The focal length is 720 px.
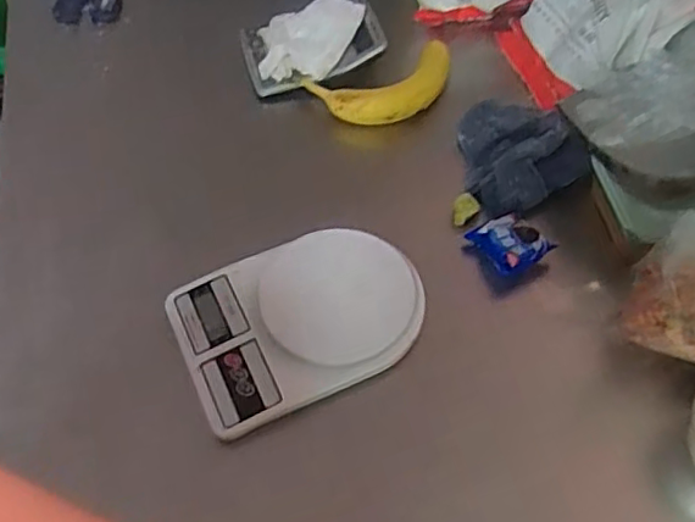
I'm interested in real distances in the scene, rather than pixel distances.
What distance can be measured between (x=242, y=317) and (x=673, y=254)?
370 mm

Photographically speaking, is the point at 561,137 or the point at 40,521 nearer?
the point at 40,521

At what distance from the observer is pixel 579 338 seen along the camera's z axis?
697 millimetres

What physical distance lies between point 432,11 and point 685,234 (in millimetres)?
508

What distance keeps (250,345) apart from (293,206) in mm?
267

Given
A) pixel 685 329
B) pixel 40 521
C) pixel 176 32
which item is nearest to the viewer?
pixel 40 521

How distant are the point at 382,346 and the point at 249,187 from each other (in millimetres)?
322

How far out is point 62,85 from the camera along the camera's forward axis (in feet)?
3.813

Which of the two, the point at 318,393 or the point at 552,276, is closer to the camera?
the point at 318,393

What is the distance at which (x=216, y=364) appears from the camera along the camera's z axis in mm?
643

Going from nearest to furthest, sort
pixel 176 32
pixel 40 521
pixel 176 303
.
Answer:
pixel 40 521 < pixel 176 303 < pixel 176 32

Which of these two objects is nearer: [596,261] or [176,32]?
[596,261]

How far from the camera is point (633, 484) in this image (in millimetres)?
633

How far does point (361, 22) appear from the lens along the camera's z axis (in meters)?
0.877

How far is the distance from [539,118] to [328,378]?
1.252 ft

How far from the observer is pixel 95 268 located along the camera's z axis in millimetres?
844

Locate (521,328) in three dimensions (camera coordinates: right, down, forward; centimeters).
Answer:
(17.1, 6.6, 70.7)

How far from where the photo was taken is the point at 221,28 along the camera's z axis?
1208 millimetres

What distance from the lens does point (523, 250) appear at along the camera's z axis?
2.250 feet

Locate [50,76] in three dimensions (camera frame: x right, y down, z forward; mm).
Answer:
(-490, -305, 1188)

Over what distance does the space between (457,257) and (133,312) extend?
15.06 inches

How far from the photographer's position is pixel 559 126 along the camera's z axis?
77.3 centimetres

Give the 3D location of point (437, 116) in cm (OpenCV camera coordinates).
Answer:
(10.9, -17.6, 87.6)
